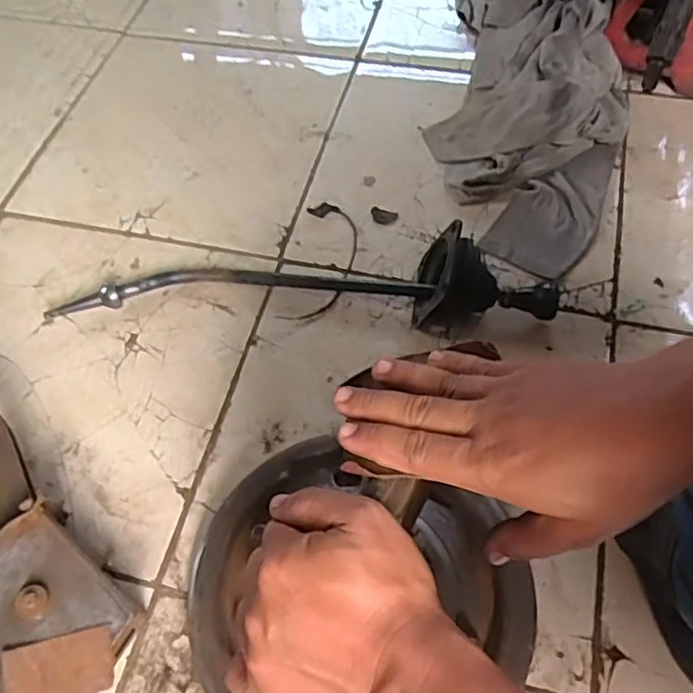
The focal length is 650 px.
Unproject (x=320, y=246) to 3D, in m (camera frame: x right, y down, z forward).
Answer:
(-0.033, -0.124, 0.814)

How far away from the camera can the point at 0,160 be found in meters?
0.873

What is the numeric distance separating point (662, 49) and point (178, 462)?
63.7 centimetres

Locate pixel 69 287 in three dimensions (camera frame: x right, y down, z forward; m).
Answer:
(-0.332, -0.071, 0.780)

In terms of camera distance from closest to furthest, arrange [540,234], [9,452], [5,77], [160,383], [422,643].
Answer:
[422,643]
[9,452]
[160,383]
[540,234]
[5,77]

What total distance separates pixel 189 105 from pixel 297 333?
1.370ft

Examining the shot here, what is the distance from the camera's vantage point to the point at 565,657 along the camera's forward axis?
574mm

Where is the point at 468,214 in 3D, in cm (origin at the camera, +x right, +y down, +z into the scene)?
(15.4, -16.7, 82.9)

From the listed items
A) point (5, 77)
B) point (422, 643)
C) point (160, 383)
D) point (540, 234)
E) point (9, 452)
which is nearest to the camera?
point (422, 643)

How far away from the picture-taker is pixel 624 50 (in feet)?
3.013

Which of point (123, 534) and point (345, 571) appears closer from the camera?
point (345, 571)

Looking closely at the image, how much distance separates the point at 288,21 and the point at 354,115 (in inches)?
9.17

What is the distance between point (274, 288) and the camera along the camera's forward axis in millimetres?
773

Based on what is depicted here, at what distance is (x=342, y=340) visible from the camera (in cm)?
75.4

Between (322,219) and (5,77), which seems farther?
(5,77)

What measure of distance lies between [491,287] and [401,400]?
16.42 inches

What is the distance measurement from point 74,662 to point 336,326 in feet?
1.380

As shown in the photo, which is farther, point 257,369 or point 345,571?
point 257,369

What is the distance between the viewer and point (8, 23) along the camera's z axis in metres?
1.014

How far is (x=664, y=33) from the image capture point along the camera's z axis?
642 millimetres

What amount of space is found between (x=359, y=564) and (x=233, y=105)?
79.9 cm

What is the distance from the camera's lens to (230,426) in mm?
695

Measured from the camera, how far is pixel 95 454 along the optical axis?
68.2cm
